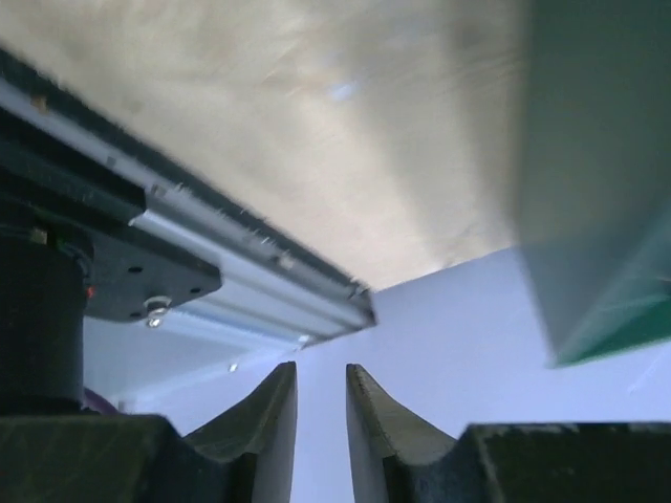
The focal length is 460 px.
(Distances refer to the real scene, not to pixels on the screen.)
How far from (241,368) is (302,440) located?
87 millimetres

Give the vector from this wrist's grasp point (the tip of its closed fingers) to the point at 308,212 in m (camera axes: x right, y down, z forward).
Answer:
(-0.008, -0.056, 0.062)

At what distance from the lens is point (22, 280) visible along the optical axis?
13.4 centimetres

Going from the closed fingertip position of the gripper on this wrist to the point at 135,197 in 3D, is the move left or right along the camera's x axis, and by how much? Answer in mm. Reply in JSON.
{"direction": "left", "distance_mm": 67}

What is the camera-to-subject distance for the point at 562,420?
0.315 m

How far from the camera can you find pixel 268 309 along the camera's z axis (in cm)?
31.2

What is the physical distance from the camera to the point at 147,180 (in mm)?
162

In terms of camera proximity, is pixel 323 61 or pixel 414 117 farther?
pixel 414 117

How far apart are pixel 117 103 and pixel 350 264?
0.572ft

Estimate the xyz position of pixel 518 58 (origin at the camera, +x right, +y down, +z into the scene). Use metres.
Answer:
(0.058, -0.061, 0.144)

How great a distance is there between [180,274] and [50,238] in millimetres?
74

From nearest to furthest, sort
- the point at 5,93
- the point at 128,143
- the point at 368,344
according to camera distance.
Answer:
1. the point at 5,93
2. the point at 128,143
3. the point at 368,344

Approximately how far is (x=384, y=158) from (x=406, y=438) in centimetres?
12.3

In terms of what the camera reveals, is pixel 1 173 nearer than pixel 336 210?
Yes

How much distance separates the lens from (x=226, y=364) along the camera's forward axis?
41.5cm

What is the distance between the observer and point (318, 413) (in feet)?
1.259

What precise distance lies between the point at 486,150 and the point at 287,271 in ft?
0.421

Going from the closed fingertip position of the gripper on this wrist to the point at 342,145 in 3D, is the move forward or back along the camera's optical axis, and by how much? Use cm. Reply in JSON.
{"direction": "forward", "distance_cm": 2.1}

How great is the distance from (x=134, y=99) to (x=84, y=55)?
18mm

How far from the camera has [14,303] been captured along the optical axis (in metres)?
0.129

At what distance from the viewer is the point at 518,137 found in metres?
0.184

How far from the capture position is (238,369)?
41.9 centimetres

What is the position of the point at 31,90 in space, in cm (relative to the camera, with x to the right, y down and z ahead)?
(-7.9, -4.2, 11.6)

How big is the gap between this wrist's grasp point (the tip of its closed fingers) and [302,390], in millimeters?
265

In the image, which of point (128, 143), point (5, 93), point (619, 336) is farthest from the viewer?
point (619, 336)

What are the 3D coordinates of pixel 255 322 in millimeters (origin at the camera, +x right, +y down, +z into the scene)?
(-58, 51, 328)

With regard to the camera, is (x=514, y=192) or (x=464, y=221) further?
(x=464, y=221)
